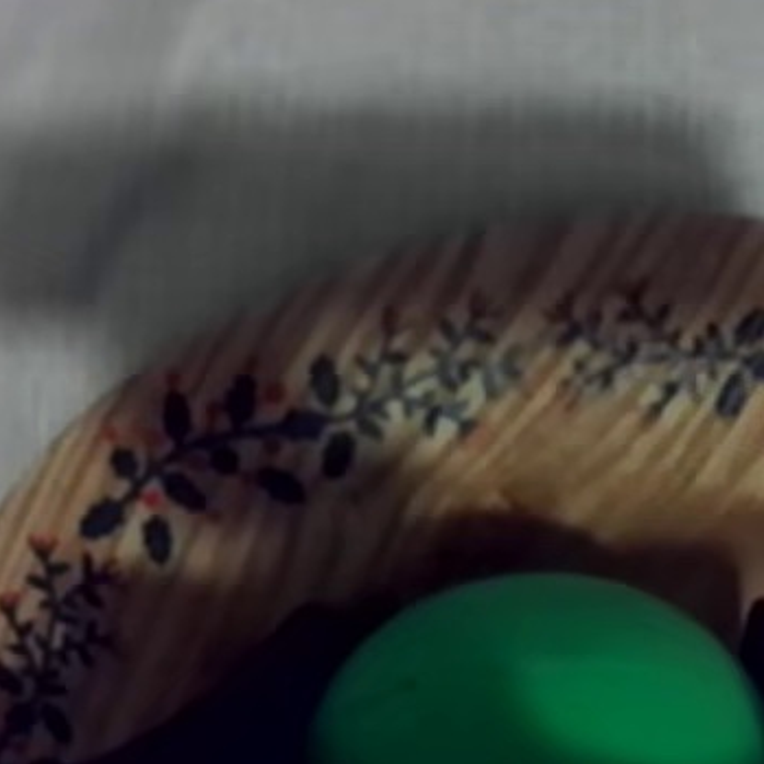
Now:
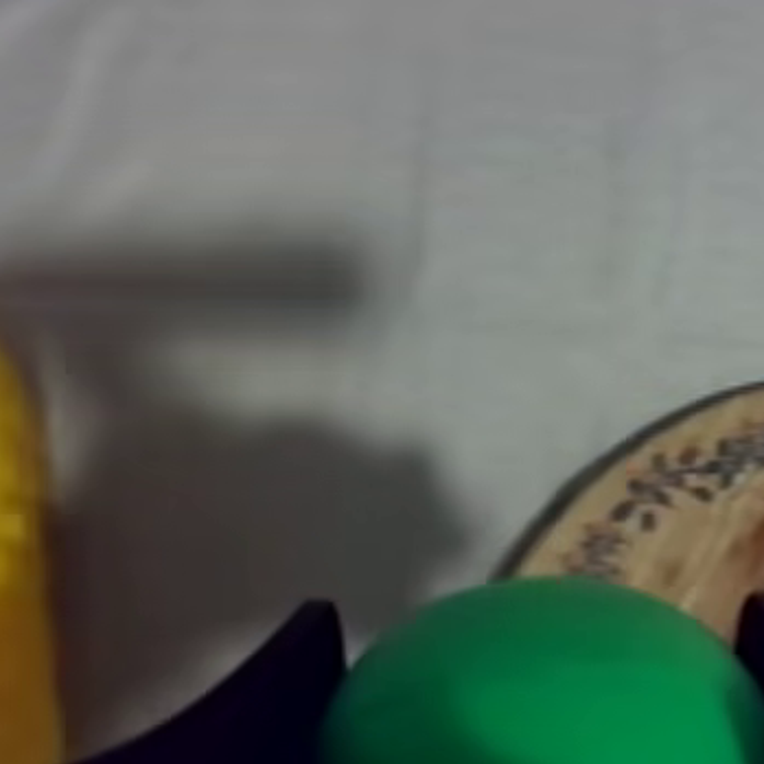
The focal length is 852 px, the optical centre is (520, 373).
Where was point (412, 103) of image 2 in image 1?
out of view
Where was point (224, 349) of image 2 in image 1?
out of view
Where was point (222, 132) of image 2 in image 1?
out of view
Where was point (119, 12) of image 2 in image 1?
out of view
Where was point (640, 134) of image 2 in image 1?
out of view
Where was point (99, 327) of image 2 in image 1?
out of view
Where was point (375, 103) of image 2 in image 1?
out of view
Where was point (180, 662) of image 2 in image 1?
out of view
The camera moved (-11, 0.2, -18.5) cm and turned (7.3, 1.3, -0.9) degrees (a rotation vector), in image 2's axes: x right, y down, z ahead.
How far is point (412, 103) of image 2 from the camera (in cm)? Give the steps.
Match in image 1: out of view, so can't triangulate
Depth: about 33.2 cm
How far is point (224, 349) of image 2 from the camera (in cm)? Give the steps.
Match in image 1: out of view, so can't triangulate
Depth: about 30.3 cm
